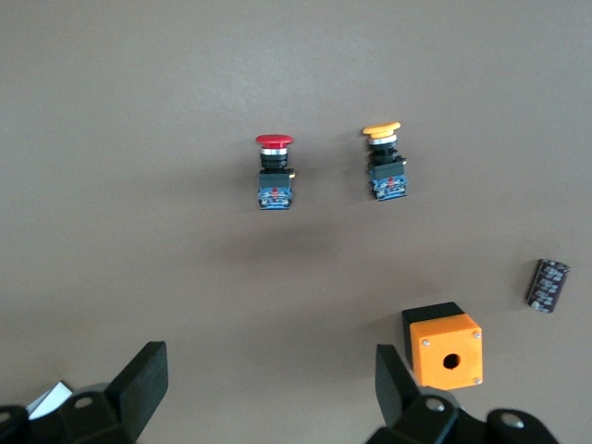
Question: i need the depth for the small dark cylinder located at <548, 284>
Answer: Close to 43.7 cm.

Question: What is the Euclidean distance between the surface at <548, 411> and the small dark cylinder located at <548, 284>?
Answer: I'd say 22.5 cm.

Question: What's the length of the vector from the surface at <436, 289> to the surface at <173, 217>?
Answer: About 33.6 cm apart.

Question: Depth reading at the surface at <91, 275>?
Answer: 42.9 cm, roughly.

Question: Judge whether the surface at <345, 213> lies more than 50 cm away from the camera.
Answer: no

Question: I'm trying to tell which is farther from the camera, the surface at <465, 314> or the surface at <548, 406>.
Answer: My answer is the surface at <548, 406>.

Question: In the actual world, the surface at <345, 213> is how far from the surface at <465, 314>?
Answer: Straight line: 19.3 cm.

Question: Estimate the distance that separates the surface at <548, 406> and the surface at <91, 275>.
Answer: Close to 65.6 cm.

